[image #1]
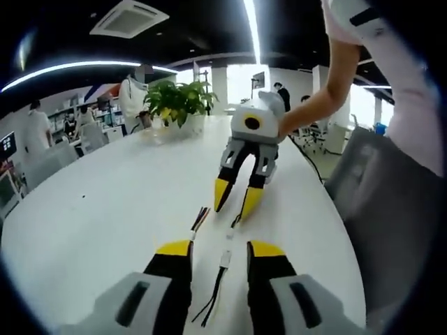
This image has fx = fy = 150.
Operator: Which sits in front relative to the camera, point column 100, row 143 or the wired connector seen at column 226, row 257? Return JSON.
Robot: {"value": "wired connector seen at column 226, row 257"}
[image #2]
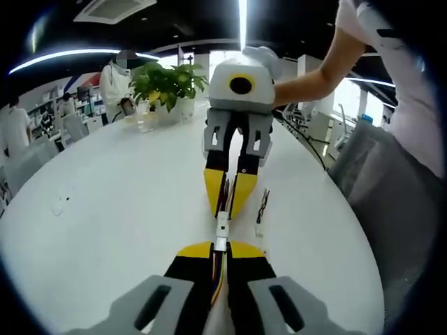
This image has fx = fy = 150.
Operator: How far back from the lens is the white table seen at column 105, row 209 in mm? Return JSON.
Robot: {"value_mm": 186}
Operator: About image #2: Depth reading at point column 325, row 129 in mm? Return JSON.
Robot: {"value_mm": 2780}
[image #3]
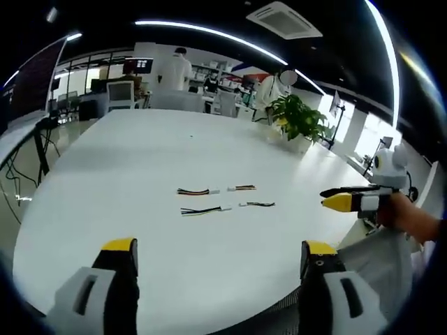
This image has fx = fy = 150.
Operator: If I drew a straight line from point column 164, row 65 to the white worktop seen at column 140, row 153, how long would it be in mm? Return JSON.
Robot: {"value_mm": 2447}
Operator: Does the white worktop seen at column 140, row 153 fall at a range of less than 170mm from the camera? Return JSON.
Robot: {"value": false}
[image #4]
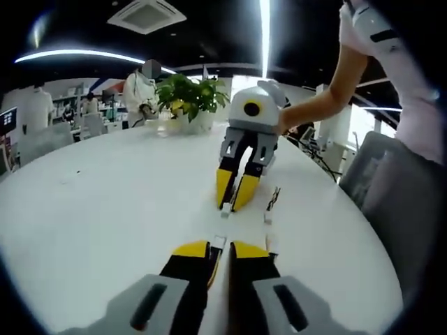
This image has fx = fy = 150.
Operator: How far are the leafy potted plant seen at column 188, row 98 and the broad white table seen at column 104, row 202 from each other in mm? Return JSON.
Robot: {"value_mm": 583}
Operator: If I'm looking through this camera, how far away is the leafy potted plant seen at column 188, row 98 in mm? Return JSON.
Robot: {"value_mm": 594}
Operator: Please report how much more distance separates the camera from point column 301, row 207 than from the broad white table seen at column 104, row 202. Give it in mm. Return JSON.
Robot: {"value_mm": 37}
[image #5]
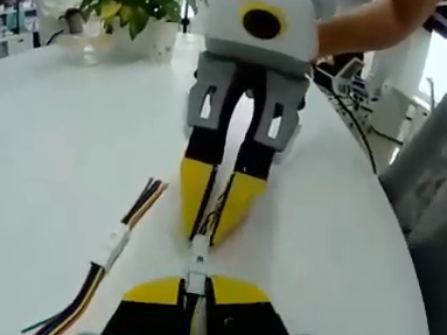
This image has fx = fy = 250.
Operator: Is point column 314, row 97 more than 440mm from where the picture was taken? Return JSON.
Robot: {"value": true}
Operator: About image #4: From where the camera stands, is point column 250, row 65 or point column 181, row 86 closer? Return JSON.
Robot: {"value": "point column 181, row 86"}
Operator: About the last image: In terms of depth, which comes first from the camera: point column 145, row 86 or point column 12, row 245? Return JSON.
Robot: {"value": "point column 12, row 245"}
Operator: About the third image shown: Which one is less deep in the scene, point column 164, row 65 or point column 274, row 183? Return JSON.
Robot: {"value": "point column 274, row 183"}
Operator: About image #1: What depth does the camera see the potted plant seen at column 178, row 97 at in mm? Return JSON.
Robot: {"value_mm": 602}
